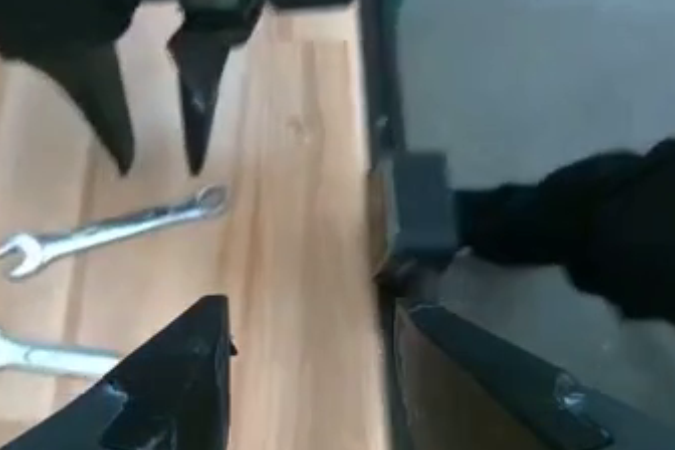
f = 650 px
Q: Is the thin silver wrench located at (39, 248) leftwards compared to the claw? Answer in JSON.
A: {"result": true}
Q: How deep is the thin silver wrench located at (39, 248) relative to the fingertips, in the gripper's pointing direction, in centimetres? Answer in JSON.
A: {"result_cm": 18.4}
